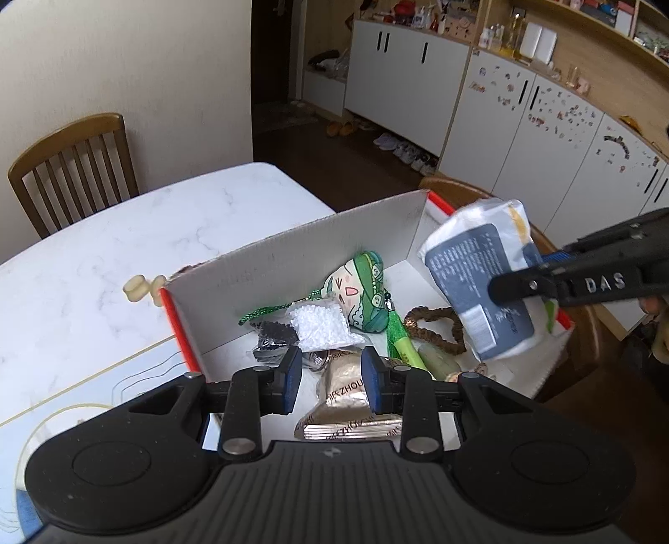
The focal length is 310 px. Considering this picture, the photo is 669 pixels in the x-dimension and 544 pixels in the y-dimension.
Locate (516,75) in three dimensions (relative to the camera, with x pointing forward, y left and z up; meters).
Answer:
(1.178, -0.975, 1.078)

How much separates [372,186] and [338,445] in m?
1.953

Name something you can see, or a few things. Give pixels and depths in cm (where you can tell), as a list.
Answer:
- white-and-navy tissue pack (477, 276): 18.8 cm
- table (126, 251): 36.6 cm
- brown braided ring (435, 330)
- beige packet (343, 393): 24.4 cm
- green plush charm (364, 293): 30.1 cm
- white cardboard box (293, 259): 27.8 cm

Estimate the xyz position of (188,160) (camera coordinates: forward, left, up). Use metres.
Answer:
(1.112, 0.579, 0.479)

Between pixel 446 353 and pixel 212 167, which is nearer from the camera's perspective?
pixel 446 353

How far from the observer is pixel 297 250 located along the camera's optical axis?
0.273 metres

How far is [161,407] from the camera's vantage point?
0.079 m

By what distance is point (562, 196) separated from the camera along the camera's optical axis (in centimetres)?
129.8

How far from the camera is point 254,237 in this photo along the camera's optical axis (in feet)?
1.326

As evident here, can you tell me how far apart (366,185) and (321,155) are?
0.459 m

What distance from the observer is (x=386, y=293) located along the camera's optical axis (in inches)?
12.76

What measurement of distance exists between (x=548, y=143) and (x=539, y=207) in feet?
1.222

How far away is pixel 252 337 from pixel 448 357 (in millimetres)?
196

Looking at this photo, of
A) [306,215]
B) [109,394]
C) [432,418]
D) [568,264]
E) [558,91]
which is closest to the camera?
[432,418]

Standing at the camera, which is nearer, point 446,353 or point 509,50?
point 446,353

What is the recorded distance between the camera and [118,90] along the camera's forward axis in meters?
0.723

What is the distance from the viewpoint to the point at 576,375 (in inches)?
13.79

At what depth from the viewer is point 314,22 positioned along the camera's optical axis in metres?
2.116
